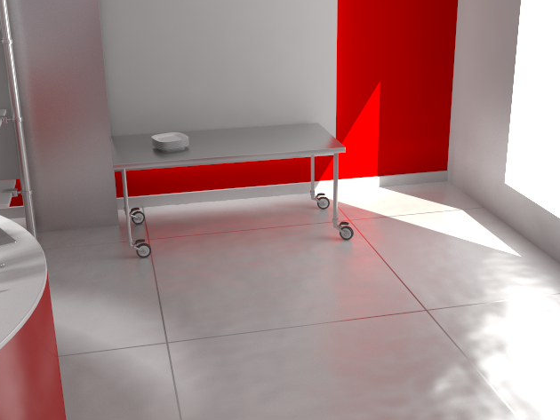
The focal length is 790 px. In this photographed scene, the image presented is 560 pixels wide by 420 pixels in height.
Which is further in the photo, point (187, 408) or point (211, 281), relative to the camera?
point (211, 281)

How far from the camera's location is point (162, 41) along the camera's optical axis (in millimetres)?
5599

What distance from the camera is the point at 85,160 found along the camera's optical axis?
5700 mm

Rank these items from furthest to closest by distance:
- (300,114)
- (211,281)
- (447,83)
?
(447,83) > (300,114) > (211,281)

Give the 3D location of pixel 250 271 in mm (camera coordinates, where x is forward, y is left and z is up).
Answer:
(5122, 192, -398)

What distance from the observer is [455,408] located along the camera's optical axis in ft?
12.0

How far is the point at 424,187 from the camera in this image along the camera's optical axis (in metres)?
6.64

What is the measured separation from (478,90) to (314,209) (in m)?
1.58

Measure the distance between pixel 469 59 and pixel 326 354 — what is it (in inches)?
122

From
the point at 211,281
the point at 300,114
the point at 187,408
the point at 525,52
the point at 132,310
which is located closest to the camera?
the point at 187,408

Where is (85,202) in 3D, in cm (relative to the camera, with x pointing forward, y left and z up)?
(580, 142, 6)

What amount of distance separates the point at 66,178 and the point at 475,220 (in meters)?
3.03

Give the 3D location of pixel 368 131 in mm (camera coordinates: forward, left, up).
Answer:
(6505, -733, 647)

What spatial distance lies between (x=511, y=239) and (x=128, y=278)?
2.67 m

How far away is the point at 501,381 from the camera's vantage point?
3869 millimetres

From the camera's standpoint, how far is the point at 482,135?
6.09 m

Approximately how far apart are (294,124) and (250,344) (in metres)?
2.21

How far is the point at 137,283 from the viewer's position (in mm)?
4973

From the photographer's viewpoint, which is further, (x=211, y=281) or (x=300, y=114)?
(x=300, y=114)

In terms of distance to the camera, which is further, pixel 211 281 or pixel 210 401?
pixel 211 281

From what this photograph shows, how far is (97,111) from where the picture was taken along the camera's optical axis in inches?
220

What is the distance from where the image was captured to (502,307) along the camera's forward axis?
15.1 feet

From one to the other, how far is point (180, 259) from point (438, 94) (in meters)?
2.67
